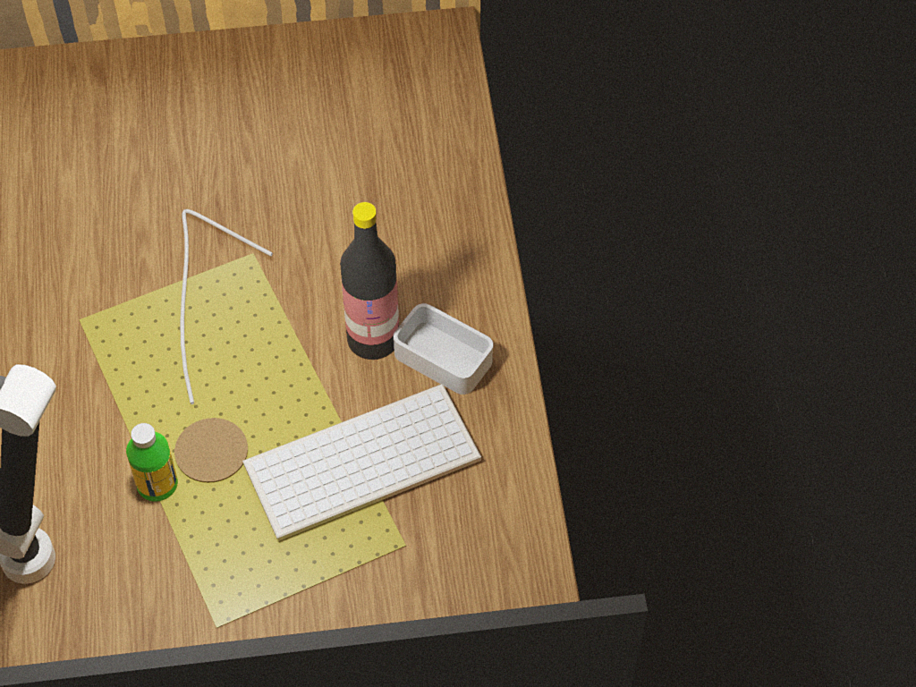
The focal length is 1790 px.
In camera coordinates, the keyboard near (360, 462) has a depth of 246 cm.
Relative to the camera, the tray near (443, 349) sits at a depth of 258 cm.
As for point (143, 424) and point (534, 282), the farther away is point (534, 282).
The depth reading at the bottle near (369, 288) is 242 cm.
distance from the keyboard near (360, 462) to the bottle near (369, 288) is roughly 24 cm
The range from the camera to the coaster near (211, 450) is 248 cm.
